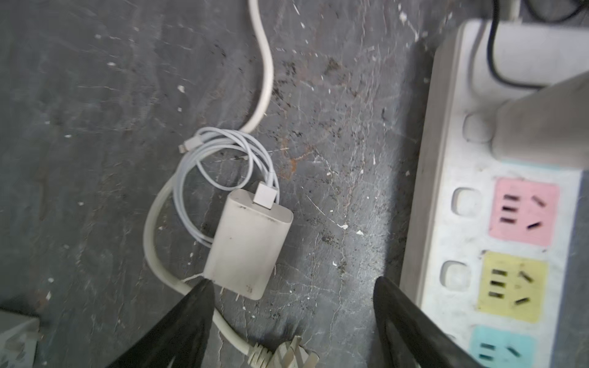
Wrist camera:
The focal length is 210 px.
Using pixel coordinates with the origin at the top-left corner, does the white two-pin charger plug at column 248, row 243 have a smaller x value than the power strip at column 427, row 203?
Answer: yes
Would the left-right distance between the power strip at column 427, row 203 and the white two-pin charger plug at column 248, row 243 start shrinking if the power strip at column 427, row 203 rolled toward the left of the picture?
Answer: yes
